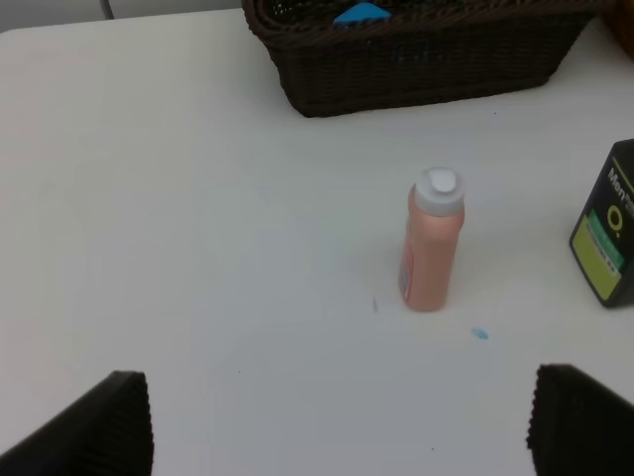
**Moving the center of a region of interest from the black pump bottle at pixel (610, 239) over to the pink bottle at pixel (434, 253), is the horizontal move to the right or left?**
left

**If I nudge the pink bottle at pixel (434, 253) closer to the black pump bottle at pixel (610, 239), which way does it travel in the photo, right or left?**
right

